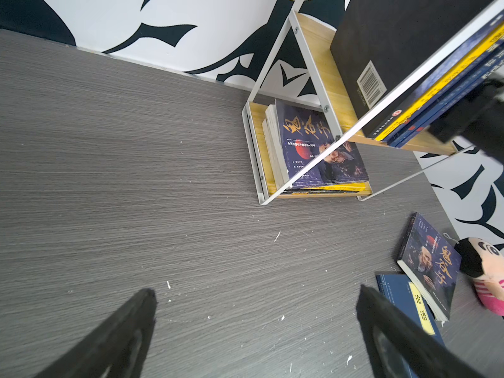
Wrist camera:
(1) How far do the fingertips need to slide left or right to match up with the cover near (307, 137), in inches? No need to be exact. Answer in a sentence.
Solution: With respect to the gripper tips, the lateral displacement of the cover near (307, 137) is 4 in right.
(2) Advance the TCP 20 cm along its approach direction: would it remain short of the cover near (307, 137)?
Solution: Yes
